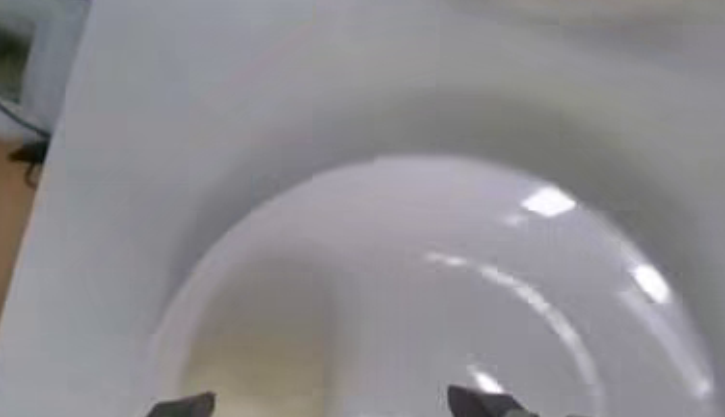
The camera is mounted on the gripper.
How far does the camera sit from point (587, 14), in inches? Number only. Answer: 15.1
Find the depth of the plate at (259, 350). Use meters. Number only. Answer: 0.351
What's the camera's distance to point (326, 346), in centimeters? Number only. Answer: 35.6
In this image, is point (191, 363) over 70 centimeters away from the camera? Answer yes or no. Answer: No.
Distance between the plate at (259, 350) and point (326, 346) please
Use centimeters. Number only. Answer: 3.8
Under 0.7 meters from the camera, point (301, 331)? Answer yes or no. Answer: Yes.
